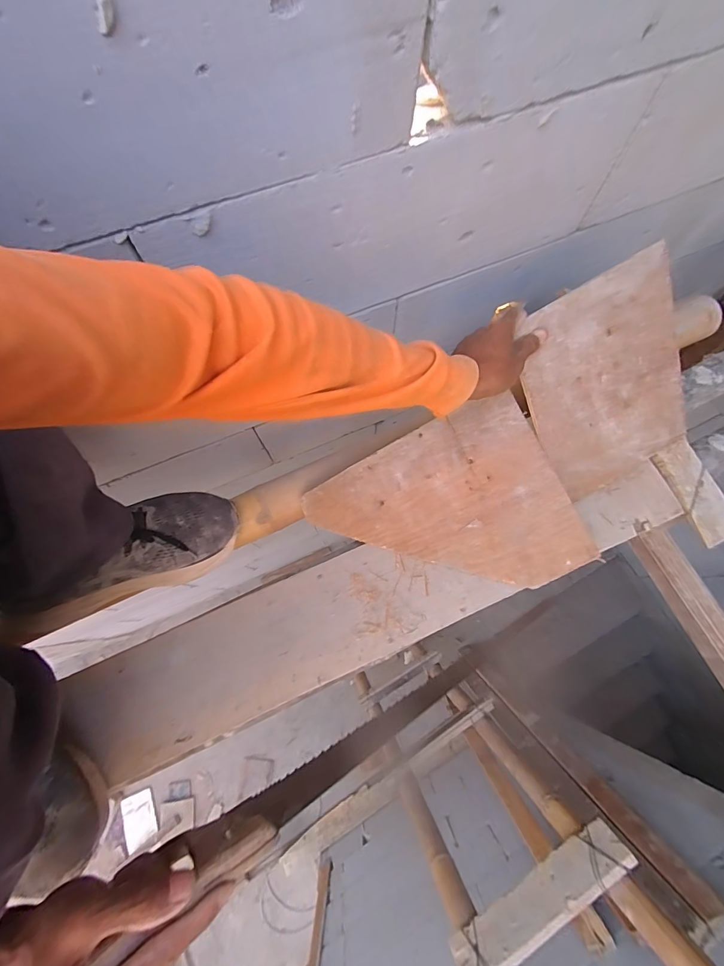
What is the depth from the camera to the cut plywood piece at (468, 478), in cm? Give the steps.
Edge pixels: (308, 522), (518, 407)
Actual size across the view ≈ 31.0 cm
Size in pixels = sqrt((518 - 308)^2 + (522 - 407)^2) = 239 px
Focal length ≈ 390 px
Depth = focal length * actual size / size in pixels = 390 * 31.0 / 239 = 50.6 cm
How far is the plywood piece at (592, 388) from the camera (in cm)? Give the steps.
Edge pixels: (663, 242), (574, 501)
Actual size across the view ≈ 34.6 cm
Size in pixels = sqrt((663 - 574)^2 + (501 - 242)^2) = 274 px
Depth = focal length * actual size / size in pixels = 390 * 34.6 / 274 = 49.2 cm
